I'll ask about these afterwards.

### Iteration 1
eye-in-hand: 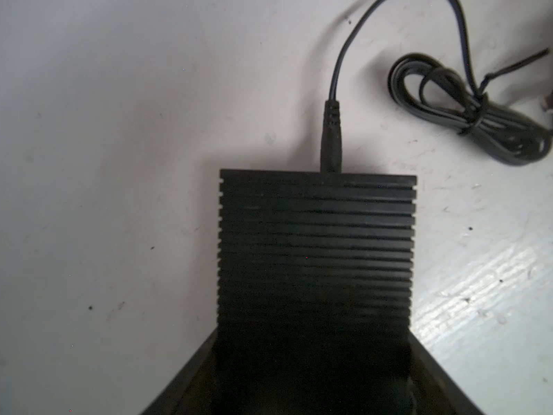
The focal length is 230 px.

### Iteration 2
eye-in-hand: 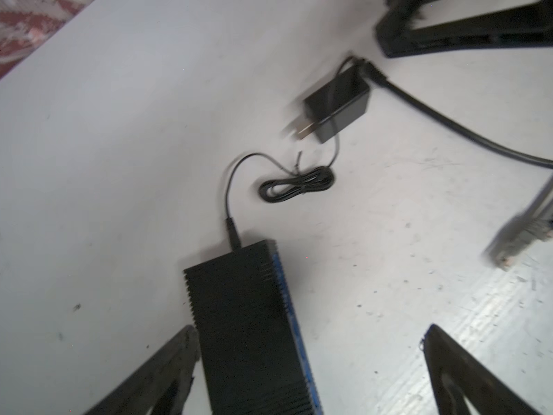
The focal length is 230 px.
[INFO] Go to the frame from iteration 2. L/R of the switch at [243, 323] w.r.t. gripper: left
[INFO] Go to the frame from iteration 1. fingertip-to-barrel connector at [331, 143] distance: 7cm
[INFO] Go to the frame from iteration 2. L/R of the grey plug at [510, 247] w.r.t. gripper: right
